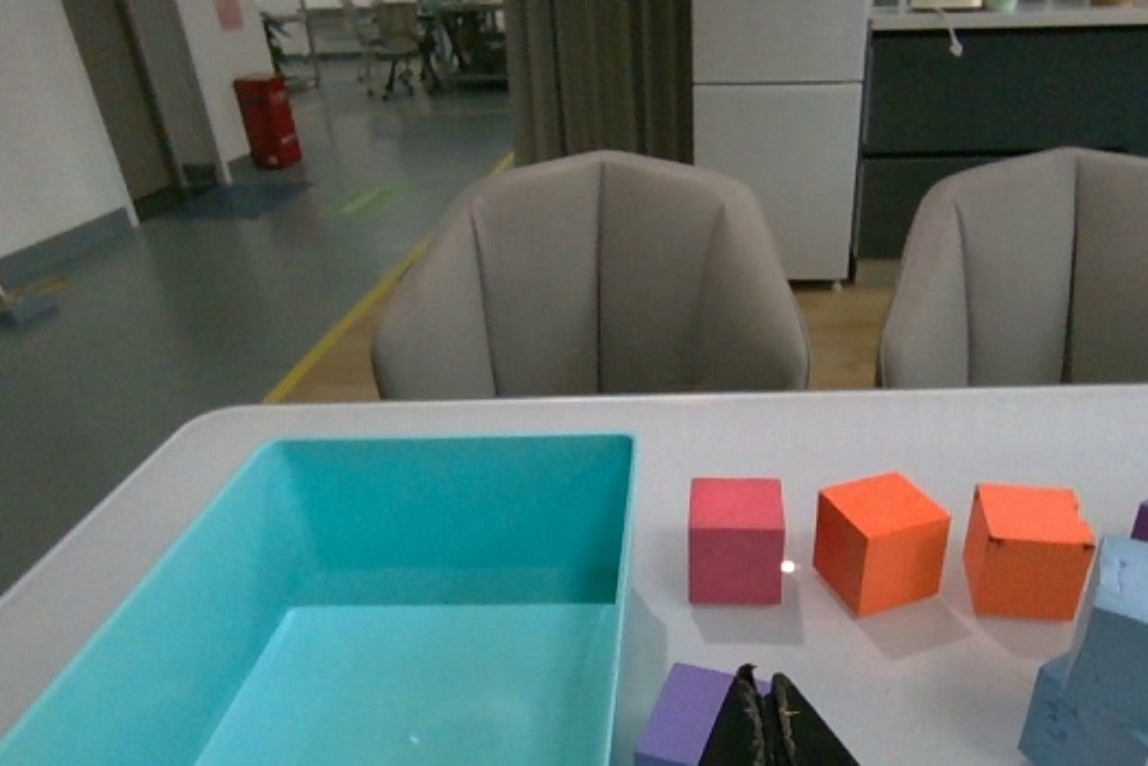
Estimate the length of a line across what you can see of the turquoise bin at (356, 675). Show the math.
Physical span ≈ 26.4 cm
Edge pixels: (22, 716), (612, 716)
Span in pixels = 612 - 22 = 590 px
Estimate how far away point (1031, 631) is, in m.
0.528
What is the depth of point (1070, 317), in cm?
101.1
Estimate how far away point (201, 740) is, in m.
0.456
